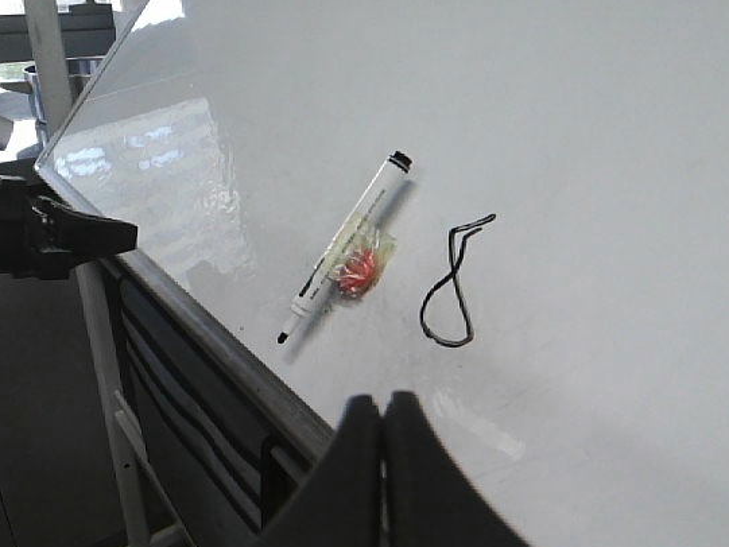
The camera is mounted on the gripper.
<question>Is the surface at x=103, y=205 nearer the camera than the surface at x=527, y=483, or is it the reverse? Answer in a sentence.</question>
<answer>Between the surface at x=103, y=205 and the surface at x=527, y=483, the one more in the foreground is the surface at x=527, y=483.</answer>
<question>What's the depth of the surface at x=623, y=178 in this frame? Answer in a sentence.</question>
<answer>Measured from the camera, the surface at x=623, y=178 is 32 cm away.</answer>
<question>Which has more distance from the camera: the surface at x=345, y=278 or the surface at x=179, y=33? Answer in a sentence.</question>
<answer>Looking at the surface at x=179, y=33 and the surface at x=345, y=278, the one further back is the surface at x=179, y=33.</answer>
<question>I need to know: is the surface at x=449, y=41 over 20 cm from the camera? Return a boolean.</question>
<answer>true</answer>
<question>The surface at x=306, y=158 — depth? Answer in a sentence.</question>
<answer>The depth of the surface at x=306, y=158 is 51 cm.</answer>
